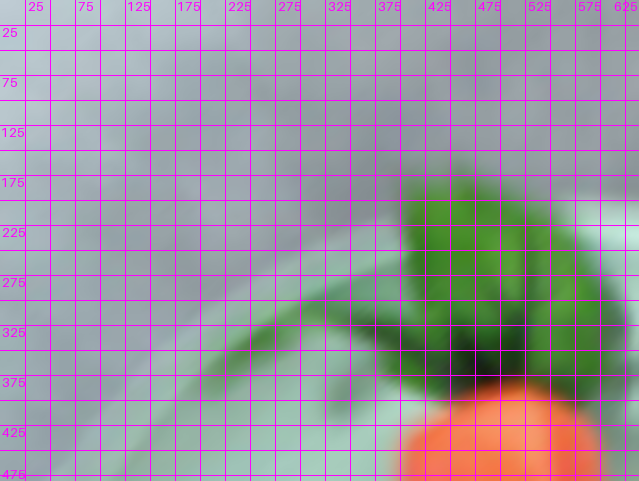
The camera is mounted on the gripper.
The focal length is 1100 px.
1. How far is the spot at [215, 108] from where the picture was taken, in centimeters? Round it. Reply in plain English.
About 30 cm.
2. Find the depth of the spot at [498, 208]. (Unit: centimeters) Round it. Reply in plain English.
About 20 cm from the camera.
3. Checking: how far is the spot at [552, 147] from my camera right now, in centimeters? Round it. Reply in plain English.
I'd estimate 26 cm.
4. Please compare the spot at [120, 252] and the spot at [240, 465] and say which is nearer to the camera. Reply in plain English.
I'd say the spot at [240, 465].
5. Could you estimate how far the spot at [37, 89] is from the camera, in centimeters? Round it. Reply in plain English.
Roughly 33 cm from the viewpoint.
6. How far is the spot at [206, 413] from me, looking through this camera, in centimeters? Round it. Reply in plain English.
Its depth is about 25 cm.
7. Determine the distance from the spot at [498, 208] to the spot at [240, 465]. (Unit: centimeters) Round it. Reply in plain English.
Best guess: 9 cm.
